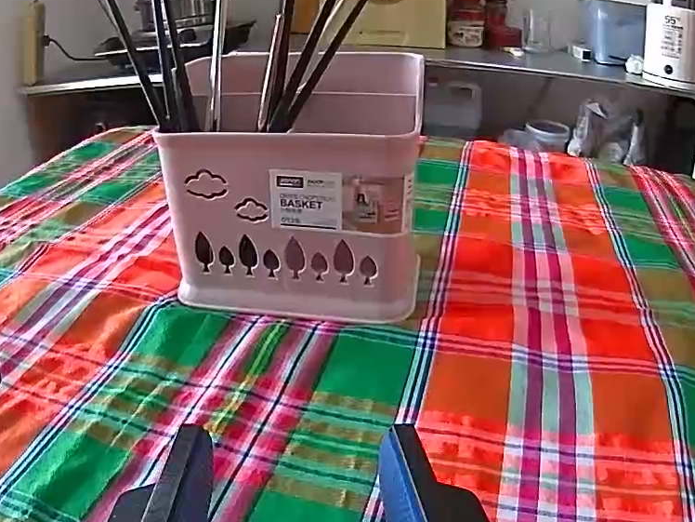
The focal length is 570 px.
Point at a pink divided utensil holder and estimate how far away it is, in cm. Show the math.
Location: (297, 221)
Edges: (164, 180), (413, 188)
Span in the image = √((413 − 164)² + (188 − 180)²) = 249 px
Real span ≈ 14.0 cm
Depth = focal length × real span / span in the image = 570 × 14.0 / 249 = 32.0 cm
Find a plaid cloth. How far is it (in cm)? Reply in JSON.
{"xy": [602, 360], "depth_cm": 27.7}
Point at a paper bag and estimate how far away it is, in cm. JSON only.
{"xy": [406, 11], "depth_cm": 125.0}
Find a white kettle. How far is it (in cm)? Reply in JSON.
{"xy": [675, 58], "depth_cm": 93.0}
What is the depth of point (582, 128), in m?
1.314
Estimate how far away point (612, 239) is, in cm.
40.6
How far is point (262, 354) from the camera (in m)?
0.305
